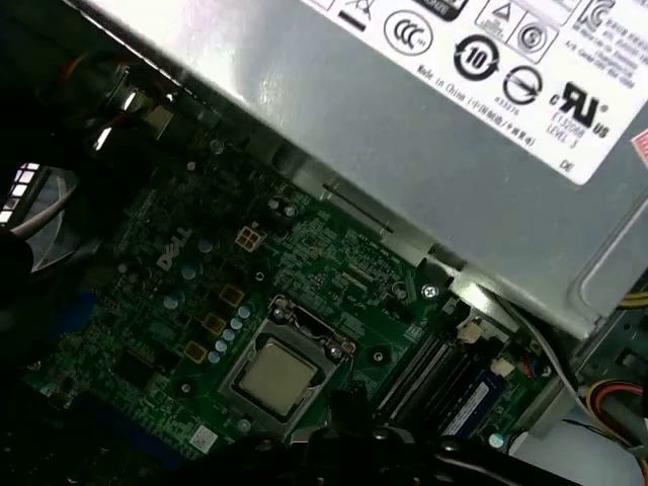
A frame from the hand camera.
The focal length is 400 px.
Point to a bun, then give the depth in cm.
not in frame
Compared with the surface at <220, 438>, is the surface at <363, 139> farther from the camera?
no
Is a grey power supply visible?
yes
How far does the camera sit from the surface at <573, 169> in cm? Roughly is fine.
6 cm
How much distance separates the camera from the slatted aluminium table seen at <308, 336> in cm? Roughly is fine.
not visible
